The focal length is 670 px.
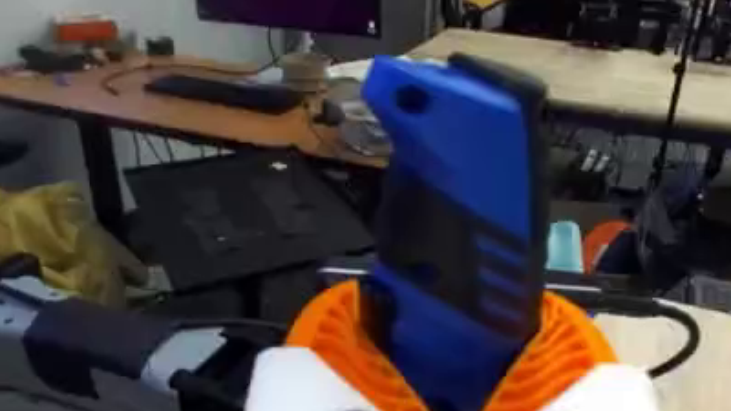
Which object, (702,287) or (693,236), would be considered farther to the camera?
(693,236)

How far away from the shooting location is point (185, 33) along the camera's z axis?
2.711 m

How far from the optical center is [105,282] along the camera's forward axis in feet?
5.837

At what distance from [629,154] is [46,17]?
9.010ft

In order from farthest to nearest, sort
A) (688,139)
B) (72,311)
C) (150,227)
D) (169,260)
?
(688,139) > (150,227) > (169,260) > (72,311)

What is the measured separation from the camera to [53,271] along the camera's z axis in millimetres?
1623

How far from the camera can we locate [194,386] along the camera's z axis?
1.241 ft

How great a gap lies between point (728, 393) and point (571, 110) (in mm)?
1475

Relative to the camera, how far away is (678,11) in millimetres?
4029

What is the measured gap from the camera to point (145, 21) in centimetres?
253.8

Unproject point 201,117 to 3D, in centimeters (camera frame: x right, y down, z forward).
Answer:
(-40.1, -21.6, 173.4)

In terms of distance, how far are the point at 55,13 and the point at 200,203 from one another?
1.539 metres

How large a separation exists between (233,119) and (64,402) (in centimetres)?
132.2

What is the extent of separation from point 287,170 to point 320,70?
0.801 metres

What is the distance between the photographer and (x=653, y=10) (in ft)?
13.269

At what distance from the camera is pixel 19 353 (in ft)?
1.436

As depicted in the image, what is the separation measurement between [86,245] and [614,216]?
49.78 inches

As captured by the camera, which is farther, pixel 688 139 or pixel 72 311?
pixel 688 139

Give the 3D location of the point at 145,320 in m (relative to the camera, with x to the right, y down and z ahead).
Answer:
(-0.137, 0.073, 0.434)

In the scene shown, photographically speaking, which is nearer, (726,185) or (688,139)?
(688,139)

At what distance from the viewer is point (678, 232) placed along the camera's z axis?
2539mm

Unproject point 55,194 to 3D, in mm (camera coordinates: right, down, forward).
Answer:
(-712, -23, 1645)

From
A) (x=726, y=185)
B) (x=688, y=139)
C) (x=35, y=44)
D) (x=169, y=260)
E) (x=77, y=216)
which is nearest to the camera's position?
(x=169, y=260)
